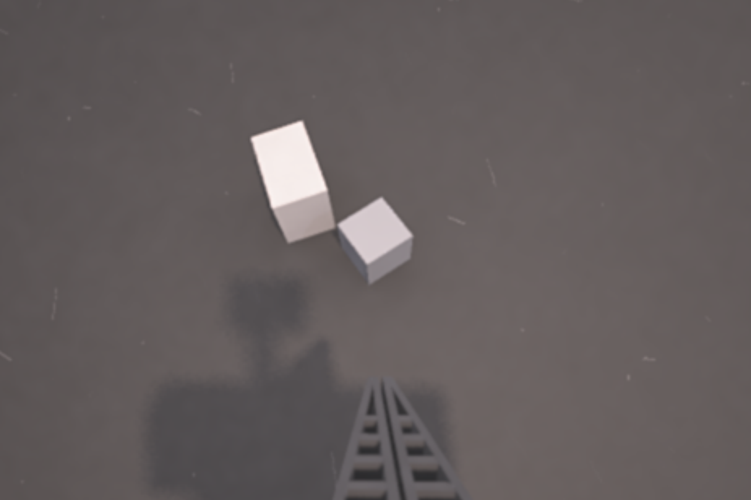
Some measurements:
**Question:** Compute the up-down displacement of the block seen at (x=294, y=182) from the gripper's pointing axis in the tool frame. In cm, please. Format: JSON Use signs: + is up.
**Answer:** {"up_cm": 3}

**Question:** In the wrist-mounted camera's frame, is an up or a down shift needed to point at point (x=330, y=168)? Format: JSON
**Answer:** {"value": "up"}

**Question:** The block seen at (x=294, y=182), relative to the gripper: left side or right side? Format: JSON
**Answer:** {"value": "left"}

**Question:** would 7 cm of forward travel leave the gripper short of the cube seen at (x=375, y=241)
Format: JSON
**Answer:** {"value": true}

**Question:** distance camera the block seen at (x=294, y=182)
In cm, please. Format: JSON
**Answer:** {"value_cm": 25}

